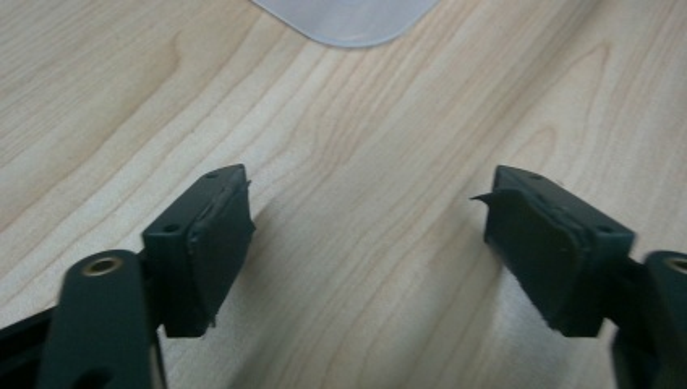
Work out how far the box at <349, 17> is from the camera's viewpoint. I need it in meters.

Approximately 0.139 m

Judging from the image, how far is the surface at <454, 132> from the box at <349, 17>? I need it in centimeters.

Approximately 6.4 cm

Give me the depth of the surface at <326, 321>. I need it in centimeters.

Approximately 9.6 cm

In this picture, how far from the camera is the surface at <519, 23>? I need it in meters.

Approximately 0.139 m

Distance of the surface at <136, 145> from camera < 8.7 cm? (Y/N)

N

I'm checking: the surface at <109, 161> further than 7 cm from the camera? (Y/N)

Y

